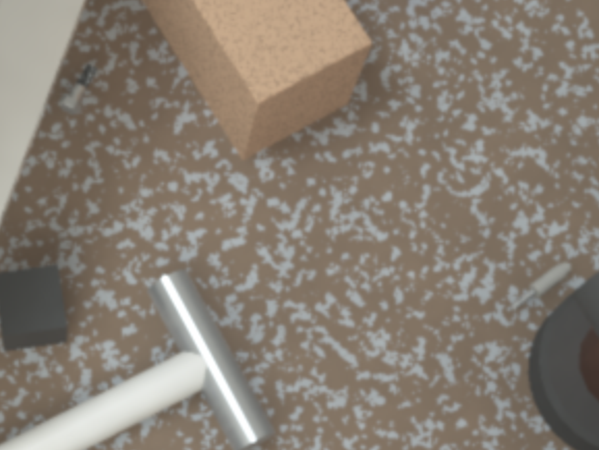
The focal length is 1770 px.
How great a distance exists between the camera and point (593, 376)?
1.02 meters

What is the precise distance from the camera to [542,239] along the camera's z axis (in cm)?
110.4

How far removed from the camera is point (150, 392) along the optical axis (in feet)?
3.34

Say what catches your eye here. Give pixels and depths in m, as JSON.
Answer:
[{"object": "cube", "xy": [30, 307], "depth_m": 1.011}]

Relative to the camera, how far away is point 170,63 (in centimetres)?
110.9

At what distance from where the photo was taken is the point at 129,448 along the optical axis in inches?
40.62
